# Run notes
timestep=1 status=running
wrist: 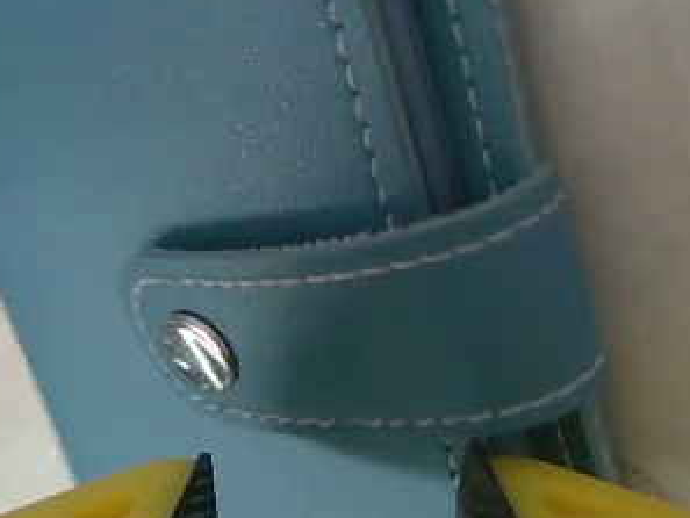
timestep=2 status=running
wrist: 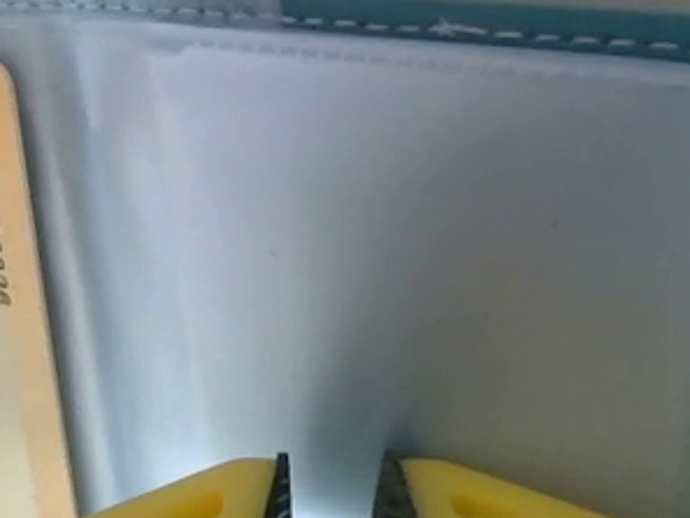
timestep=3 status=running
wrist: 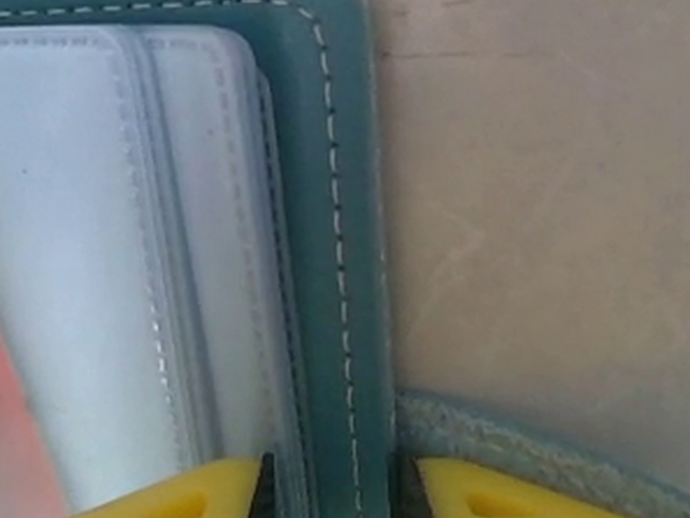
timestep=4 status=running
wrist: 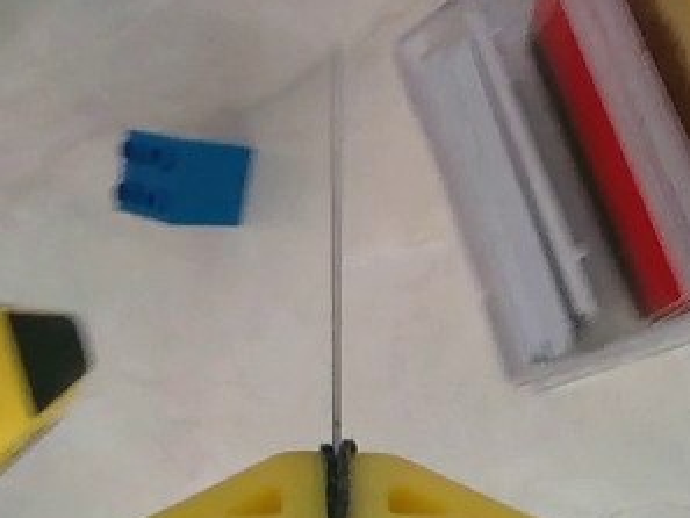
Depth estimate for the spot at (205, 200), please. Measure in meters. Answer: 0.34 m
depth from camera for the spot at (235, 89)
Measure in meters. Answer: 0.36 m
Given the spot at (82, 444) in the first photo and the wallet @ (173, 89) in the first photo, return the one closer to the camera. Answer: The wallet @ (173, 89) in the first photo
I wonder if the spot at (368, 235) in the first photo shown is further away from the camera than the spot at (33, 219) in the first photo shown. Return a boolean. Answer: False
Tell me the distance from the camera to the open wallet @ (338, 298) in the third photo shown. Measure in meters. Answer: 0.09 m
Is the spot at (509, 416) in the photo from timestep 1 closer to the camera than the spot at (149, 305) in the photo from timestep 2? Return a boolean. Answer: True
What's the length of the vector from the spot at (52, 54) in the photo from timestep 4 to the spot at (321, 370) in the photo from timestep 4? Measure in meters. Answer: 0.22 m
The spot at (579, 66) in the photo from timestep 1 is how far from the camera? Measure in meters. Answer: 0.08 m
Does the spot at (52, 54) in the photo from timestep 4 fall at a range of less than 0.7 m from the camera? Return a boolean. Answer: True
